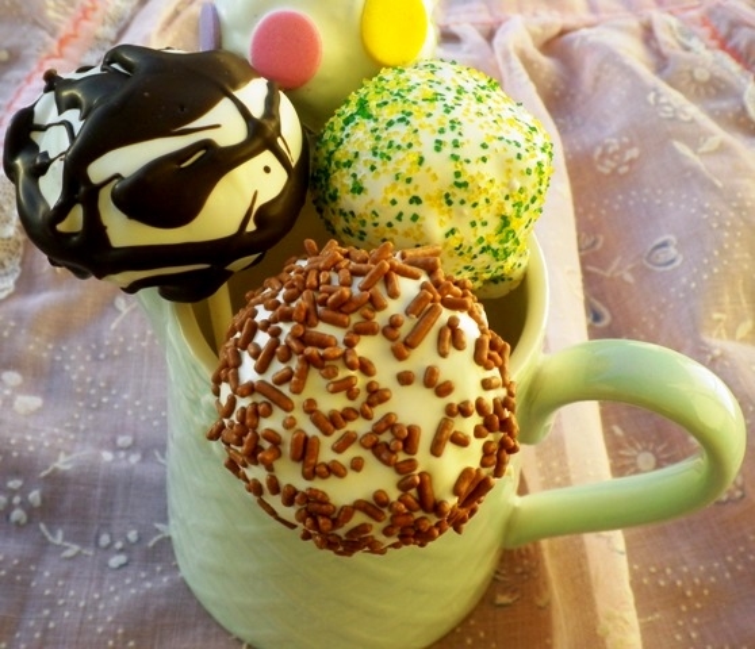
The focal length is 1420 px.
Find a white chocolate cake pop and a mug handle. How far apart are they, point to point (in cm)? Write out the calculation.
White chocolate cake pop: pixel (365, 398), depth ≈ 20.5 cm
Mug handle: pixel (644, 391), depth ≈ 22.8 cm
Difference in the image plane ≈ 4.5 cm
Depth difference = 22.8 - 20.5 = 2.3 cm
Distance = √(difference in the image plane² + depth difference²) = √(4.5² + 2.3²) = 5.1 cm
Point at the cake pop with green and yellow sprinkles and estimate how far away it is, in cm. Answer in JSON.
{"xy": [436, 169], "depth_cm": 22.4}
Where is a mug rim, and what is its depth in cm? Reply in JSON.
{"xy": [518, 348], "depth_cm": 23.5}
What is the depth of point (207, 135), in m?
0.218
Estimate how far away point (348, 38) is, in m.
0.243
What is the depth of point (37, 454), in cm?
31.2
